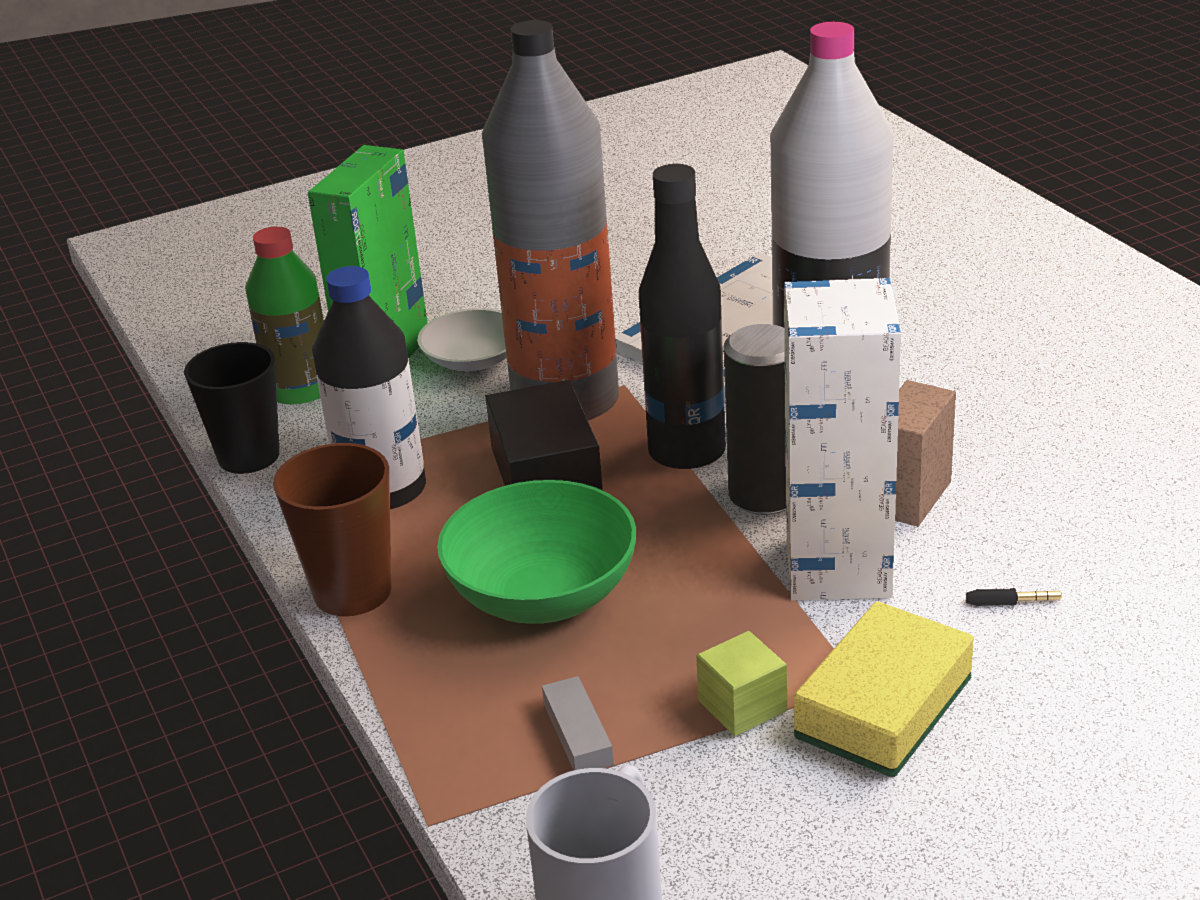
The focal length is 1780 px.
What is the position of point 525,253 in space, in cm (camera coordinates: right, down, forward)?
(-5.6, -14.7, 132.6)

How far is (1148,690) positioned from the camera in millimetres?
1110

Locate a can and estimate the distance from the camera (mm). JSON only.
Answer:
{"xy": [756, 418], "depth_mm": 1240}

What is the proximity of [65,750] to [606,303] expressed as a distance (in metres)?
1.099

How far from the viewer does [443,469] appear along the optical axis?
1366mm

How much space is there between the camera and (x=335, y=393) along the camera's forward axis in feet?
4.175

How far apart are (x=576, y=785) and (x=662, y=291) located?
450mm

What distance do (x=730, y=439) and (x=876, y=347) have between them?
0.200 meters

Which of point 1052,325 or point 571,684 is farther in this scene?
point 1052,325

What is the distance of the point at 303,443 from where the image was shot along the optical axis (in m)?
1.412

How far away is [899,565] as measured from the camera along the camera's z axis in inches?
48.47

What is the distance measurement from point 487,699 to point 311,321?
422 mm

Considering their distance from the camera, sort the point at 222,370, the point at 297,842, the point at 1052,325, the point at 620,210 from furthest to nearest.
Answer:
the point at 297,842, the point at 620,210, the point at 1052,325, the point at 222,370

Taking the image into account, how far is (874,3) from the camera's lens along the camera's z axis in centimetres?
402.2

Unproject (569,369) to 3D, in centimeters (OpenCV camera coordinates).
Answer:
(-2.4, -6.3, 137.9)

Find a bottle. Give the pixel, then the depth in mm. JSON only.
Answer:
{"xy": [550, 227], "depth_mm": 1310}

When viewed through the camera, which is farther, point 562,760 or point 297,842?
point 297,842

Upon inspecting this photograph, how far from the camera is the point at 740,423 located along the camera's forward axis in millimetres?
1249

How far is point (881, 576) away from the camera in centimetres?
119.0
